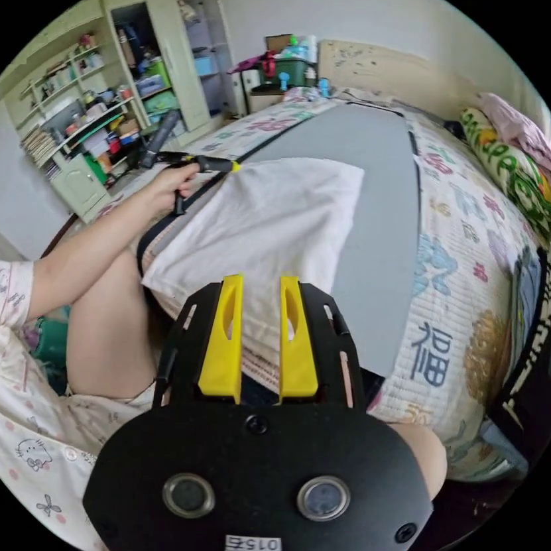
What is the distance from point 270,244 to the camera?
1.037 feet

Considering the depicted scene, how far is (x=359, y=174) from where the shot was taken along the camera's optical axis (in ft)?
1.272

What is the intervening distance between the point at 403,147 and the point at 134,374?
1.286 metres

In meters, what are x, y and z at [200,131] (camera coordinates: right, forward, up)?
(-1.252, 2.580, 2.549)

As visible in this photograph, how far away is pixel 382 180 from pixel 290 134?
0.503 metres

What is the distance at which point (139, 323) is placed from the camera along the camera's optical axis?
385mm

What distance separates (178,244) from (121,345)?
0.901ft

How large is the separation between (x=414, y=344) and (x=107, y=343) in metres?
0.622

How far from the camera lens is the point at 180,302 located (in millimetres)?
307

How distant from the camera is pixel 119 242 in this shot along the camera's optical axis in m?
0.322

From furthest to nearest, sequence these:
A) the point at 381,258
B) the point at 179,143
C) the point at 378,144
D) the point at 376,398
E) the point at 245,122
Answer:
1. the point at 179,143
2. the point at 245,122
3. the point at 378,144
4. the point at 381,258
5. the point at 376,398

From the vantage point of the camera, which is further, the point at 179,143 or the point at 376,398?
the point at 179,143

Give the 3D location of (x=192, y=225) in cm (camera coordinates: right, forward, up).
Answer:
(-19.3, 40.7, 11.9)

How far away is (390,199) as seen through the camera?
431mm

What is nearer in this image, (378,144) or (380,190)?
(380,190)

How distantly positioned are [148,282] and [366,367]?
434 millimetres

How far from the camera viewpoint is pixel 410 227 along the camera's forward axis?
380mm

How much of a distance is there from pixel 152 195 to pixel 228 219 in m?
0.199

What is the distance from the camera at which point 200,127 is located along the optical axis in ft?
8.308

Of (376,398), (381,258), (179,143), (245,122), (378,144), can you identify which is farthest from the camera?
(179,143)

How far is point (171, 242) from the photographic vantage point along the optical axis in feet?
1.246

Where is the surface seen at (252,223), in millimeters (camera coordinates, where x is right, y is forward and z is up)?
(-43, 360, 102)

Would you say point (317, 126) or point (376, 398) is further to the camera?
point (317, 126)
